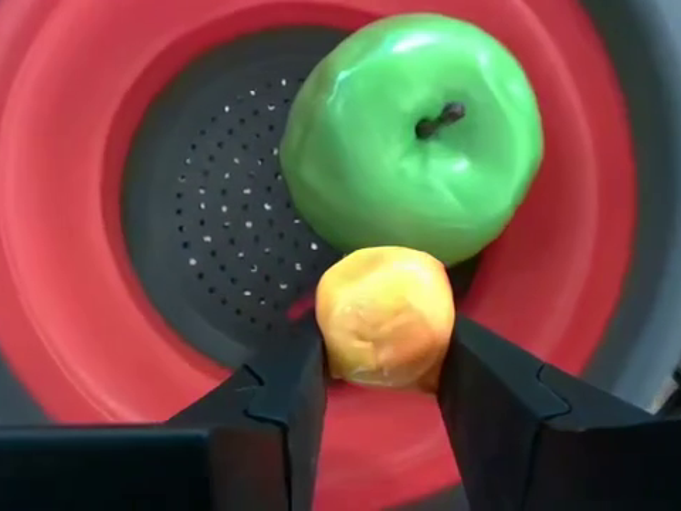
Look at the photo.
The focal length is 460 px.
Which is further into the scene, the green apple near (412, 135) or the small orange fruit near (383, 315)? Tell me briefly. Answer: It would be the green apple.
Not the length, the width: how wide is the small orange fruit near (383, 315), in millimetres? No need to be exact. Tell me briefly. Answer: The small orange fruit near (383, 315): about 27 millimeters.
